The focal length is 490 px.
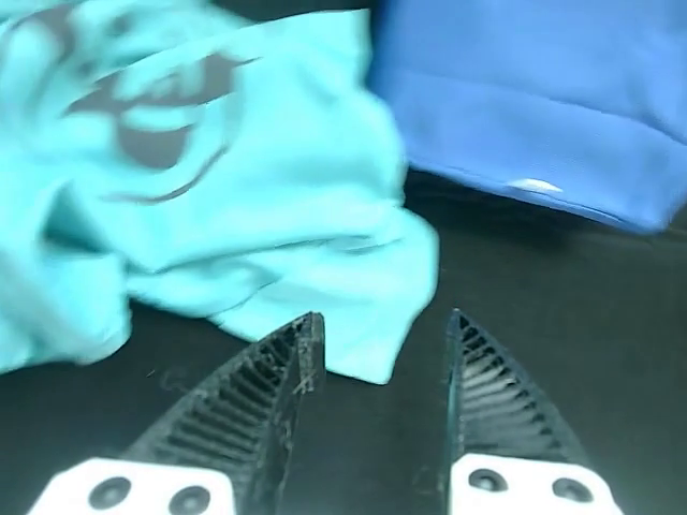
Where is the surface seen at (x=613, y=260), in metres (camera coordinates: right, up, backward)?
(0.172, -0.006, -0.305)

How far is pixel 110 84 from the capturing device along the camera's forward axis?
255mm

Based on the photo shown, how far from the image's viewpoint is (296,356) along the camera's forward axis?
0.383 feet

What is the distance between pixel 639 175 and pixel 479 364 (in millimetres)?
197

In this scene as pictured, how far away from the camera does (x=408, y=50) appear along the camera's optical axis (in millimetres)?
234

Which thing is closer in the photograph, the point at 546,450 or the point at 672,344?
the point at 546,450

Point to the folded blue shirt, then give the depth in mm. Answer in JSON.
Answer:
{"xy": [538, 97], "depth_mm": 238}

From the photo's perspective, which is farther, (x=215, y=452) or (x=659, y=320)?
(x=659, y=320)

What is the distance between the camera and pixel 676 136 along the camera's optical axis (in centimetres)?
24.2

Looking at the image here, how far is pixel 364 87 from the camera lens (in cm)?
24.5

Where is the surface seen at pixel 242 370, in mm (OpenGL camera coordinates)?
(-21, -26, -106)

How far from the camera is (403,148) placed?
240 millimetres

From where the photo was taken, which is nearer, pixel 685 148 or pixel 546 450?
pixel 546 450

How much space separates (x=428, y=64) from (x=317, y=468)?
0.236 m

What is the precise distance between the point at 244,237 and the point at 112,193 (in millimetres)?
71

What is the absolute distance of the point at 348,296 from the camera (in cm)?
29.0

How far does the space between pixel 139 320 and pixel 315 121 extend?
0.496 ft

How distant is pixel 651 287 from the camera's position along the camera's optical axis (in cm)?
30.9
